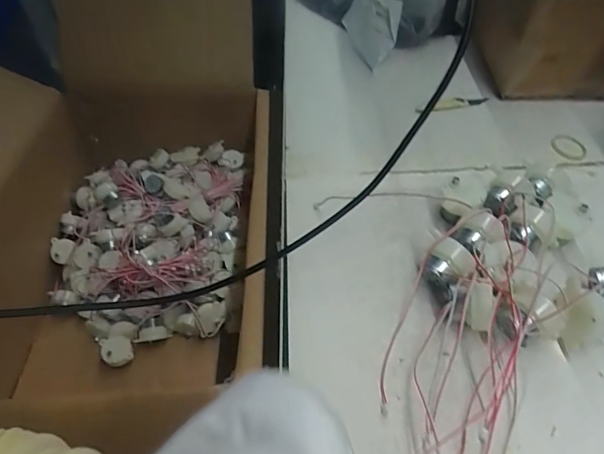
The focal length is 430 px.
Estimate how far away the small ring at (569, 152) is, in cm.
38.1
